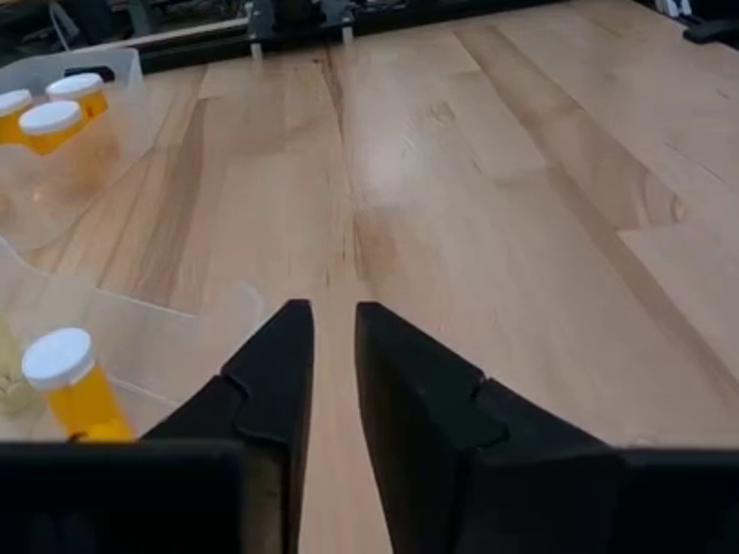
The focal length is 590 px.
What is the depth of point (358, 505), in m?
0.221
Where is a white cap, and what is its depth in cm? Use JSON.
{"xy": [59, 356], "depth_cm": 22.0}
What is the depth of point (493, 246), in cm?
33.4
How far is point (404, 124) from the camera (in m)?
0.481
